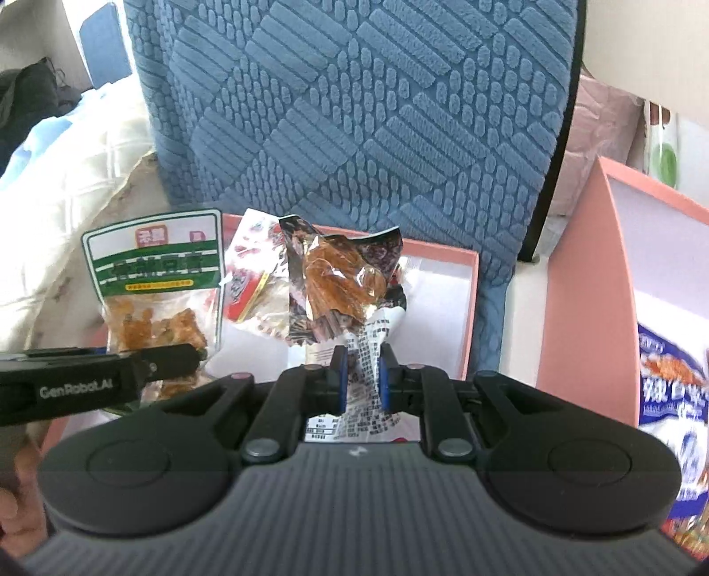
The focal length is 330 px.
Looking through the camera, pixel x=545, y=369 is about 19.8 cm away.
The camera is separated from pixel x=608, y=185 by 15.4 cm.
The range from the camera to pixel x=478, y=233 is 23.9 cm.
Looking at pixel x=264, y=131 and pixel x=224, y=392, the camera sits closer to pixel x=224, y=392.
